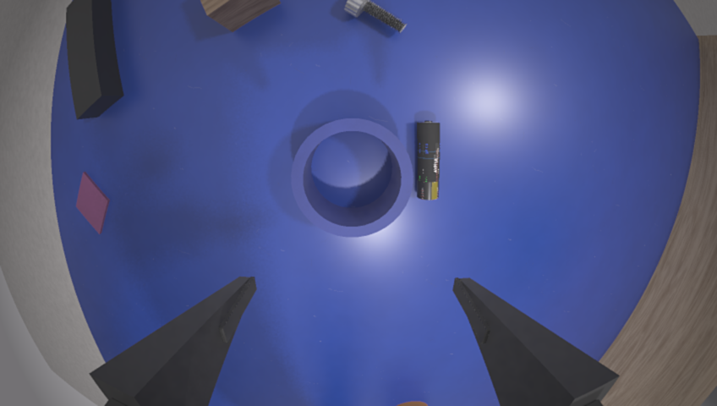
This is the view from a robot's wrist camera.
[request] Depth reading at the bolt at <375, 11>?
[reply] 19.5 cm
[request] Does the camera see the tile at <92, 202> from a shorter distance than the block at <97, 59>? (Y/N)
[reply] N
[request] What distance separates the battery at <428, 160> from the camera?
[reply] 23.4 cm
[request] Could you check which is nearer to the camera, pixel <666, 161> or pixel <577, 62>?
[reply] pixel <577, 62>
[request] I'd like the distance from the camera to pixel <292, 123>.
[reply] 24.0 cm
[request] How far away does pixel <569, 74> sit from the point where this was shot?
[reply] 22.6 cm
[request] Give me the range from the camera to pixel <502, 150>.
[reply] 25.3 cm
